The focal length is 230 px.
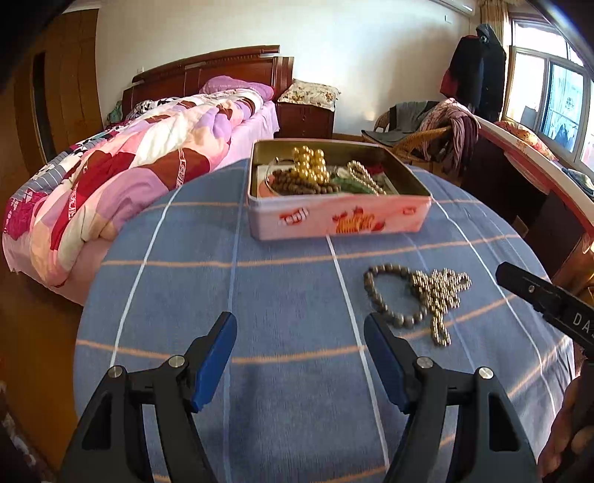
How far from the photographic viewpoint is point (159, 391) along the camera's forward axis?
0.180ft

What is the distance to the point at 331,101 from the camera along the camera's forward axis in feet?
5.484

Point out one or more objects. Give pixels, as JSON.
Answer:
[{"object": "pearl strand", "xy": [362, 175]}]

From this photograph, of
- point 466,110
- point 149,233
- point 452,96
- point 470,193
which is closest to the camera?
point 149,233

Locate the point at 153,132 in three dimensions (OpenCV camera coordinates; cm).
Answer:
(-53.4, -45.1, 61.5)

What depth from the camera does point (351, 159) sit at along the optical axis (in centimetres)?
32.3

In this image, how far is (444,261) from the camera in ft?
0.684

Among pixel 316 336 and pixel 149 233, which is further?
pixel 149 233

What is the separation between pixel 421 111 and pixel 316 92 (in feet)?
3.335

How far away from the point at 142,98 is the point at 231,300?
2.916 metres

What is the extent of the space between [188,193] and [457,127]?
115.1cm

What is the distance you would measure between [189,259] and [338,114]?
8.123 feet

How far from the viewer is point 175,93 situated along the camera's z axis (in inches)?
65.84

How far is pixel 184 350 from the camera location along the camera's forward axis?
13.4 centimetres

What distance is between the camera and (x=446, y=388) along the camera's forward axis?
55 mm

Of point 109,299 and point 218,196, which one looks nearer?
point 109,299

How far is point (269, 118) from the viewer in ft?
5.122

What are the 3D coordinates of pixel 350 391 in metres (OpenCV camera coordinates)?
(0.032, 0.086, 0.125)
